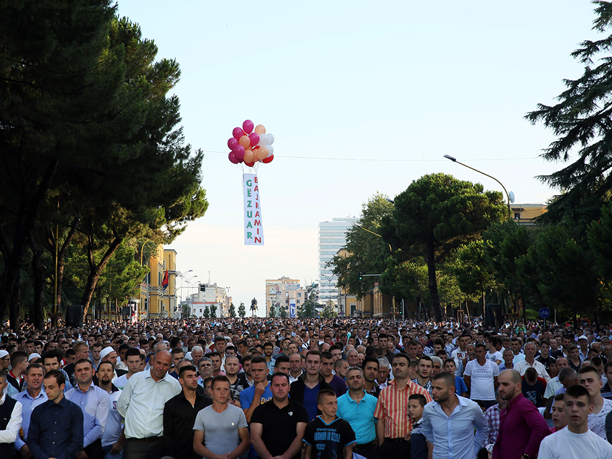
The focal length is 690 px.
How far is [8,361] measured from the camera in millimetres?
11211

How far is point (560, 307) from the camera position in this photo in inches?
1384

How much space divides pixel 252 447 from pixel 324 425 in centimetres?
139

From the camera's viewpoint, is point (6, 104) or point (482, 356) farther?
point (6, 104)

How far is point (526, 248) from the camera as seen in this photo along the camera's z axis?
37418mm

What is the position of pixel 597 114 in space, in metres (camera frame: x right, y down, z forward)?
(12.53, -4.96, 29.98)

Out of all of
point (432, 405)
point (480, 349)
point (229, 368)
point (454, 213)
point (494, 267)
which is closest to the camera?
point (432, 405)

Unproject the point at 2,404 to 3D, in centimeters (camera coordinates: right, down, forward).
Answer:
(-298, 172, 672)

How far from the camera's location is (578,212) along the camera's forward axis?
102ft

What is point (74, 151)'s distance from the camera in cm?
2081

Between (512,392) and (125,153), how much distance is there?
1888 centimetres

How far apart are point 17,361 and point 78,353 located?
140 cm

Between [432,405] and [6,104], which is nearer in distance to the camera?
[432,405]

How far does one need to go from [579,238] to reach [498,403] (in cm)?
2705

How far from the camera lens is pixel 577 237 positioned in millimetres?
31142

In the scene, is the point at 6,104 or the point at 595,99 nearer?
the point at 6,104

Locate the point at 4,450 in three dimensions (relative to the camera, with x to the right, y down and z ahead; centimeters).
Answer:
(-291, 213, 659)

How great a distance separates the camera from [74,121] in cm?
2096

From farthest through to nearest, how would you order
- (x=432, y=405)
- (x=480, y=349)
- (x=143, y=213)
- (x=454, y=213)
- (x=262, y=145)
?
(x=454, y=213), (x=143, y=213), (x=262, y=145), (x=480, y=349), (x=432, y=405)

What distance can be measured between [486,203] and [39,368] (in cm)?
5140

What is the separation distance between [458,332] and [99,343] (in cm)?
1751

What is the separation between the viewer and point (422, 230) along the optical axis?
5872 centimetres

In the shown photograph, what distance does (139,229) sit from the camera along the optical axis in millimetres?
36227
